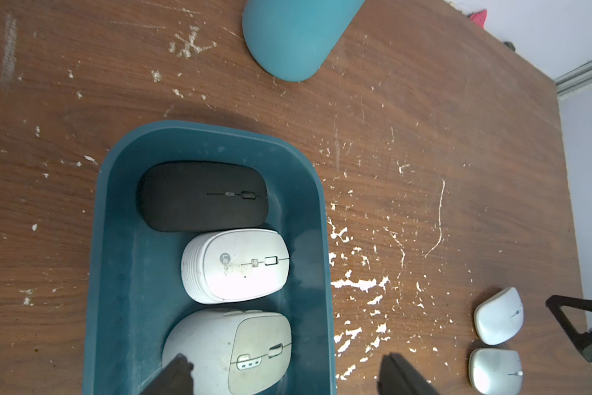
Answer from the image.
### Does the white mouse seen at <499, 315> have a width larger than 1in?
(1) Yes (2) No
1

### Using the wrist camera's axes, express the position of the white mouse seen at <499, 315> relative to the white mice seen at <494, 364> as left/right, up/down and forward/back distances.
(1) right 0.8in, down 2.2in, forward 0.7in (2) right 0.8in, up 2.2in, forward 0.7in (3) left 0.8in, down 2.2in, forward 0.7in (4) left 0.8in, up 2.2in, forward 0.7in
2

